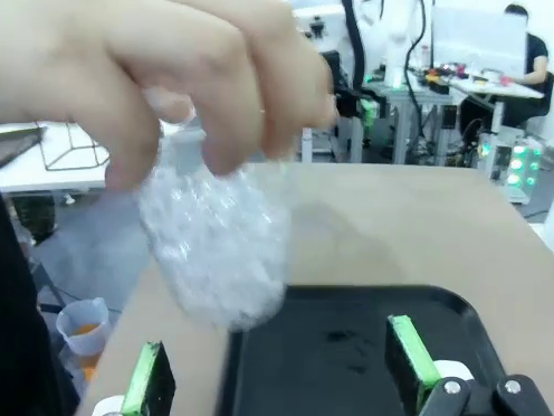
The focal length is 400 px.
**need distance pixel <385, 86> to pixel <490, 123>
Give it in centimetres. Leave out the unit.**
81.1

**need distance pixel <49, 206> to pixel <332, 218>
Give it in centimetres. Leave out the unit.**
217.5

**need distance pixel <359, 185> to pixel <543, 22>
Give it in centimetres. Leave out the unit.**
370.4

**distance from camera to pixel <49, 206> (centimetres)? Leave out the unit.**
219.9

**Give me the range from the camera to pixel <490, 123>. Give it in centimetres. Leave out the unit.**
239.3

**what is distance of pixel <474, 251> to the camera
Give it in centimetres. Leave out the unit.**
52.1

